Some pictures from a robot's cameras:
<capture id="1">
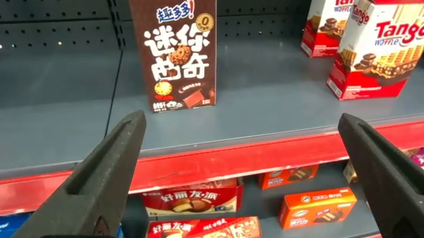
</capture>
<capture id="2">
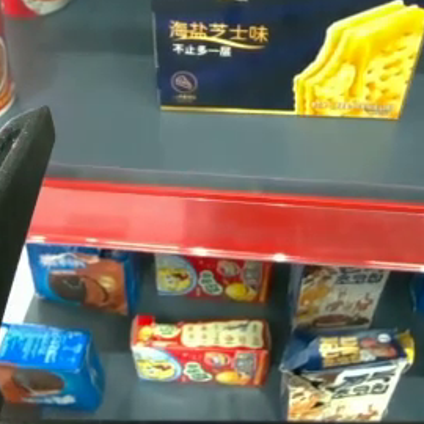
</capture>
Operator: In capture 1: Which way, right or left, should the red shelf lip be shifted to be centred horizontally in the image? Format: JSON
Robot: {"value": "right"}
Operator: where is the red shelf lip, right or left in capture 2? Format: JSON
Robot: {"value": "right"}
